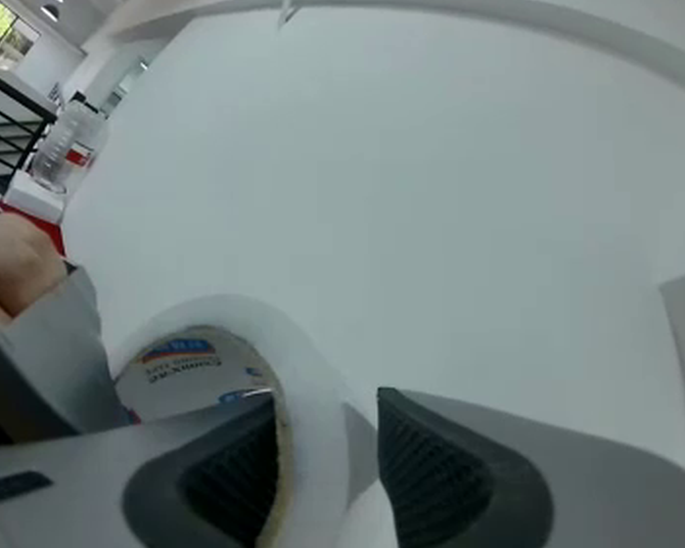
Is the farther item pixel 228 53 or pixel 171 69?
pixel 171 69

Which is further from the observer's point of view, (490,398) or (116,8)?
(116,8)

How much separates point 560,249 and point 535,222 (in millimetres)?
62

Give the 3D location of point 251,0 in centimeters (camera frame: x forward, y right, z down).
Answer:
(105.8, -43.9, -132.3)

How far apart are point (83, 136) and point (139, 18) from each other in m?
2.462

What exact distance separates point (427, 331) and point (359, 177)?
0.334 m

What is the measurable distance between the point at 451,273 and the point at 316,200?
0.313 meters

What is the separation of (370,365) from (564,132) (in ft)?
1.852

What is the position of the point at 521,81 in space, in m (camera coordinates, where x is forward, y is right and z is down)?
(0.509, 0.395, -0.410)

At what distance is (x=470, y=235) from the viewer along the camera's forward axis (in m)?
0.478

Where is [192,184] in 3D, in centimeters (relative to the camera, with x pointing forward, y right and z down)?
(79.7, -44.8, -26.2)

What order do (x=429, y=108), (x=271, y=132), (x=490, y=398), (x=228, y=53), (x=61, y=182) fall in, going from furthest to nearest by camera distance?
(x=61, y=182) > (x=228, y=53) > (x=271, y=132) > (x=429, y=108) > (x=490, y=398)

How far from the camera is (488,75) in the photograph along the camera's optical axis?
0.542 meters

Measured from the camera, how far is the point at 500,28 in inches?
22.16

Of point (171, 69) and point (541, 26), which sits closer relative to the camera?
point (541, 26)

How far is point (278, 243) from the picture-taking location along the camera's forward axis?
61.4cm

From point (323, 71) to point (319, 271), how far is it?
599 mm

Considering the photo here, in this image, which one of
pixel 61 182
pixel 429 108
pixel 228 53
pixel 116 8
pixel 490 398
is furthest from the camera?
pixel 116 8

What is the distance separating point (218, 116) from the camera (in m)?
0.861

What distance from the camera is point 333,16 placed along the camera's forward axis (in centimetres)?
81.6

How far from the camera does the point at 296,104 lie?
0.728 m

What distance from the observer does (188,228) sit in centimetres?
74.3

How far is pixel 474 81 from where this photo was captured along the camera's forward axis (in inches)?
21.71
